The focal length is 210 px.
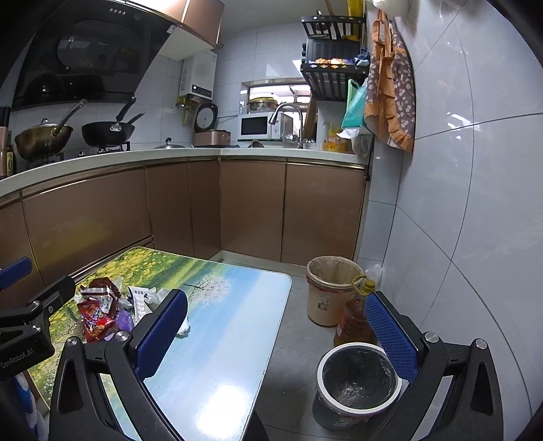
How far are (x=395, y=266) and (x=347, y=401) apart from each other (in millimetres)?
552

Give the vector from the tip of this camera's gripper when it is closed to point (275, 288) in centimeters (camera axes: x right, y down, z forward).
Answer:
(-0.4, 10.0, 35.8)

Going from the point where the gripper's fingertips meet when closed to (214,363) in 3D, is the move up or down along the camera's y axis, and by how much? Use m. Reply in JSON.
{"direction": "down", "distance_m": 0.177}

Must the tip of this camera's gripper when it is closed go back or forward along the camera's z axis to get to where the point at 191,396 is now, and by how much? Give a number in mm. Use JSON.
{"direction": "forward", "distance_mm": 83}

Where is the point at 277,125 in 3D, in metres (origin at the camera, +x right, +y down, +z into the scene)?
(0.004, -0.859, 1.539)

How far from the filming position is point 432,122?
0.437 metres

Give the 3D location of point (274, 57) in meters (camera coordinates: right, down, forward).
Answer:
(-0.020, -1.552, 1.388)

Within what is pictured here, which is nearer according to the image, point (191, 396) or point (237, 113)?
point (191, 396)

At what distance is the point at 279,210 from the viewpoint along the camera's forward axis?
1249mm

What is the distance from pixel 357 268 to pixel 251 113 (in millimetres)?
1521

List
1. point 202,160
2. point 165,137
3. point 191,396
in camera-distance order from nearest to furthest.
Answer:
point 191,396 → point 202,160 → point 165,137

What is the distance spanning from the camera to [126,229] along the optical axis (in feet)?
2.280

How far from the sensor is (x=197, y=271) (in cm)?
53.4

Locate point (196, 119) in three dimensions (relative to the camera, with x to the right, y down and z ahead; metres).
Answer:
(-0.683, -0.956, 1.515)

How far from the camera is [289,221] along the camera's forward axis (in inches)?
49.19

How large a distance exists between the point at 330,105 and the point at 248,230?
116.4 centimetres

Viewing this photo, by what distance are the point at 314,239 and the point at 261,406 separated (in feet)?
3.081

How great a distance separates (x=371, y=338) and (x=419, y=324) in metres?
0.414

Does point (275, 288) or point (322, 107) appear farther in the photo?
point (322, 107)

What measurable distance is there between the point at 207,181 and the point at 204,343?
3.431 ft

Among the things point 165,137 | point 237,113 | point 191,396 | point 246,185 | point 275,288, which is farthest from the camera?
point 237,113

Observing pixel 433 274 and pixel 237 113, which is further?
pixel 237 113

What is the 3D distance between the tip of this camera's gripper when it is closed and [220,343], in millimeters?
270

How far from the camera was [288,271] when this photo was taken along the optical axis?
53.55 inches

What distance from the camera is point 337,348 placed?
1.719 feet

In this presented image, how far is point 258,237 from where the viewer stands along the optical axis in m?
1.351

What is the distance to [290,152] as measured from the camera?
3.632 ft
